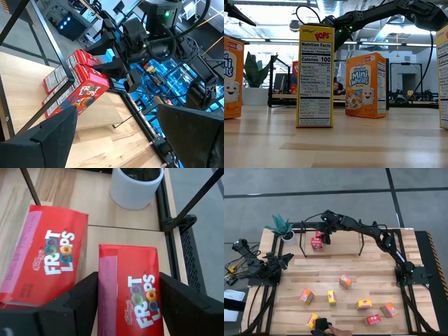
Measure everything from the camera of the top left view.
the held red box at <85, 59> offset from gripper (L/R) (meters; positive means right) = -0.044
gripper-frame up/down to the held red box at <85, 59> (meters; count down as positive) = -0.002
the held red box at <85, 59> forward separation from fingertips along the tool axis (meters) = 0.193
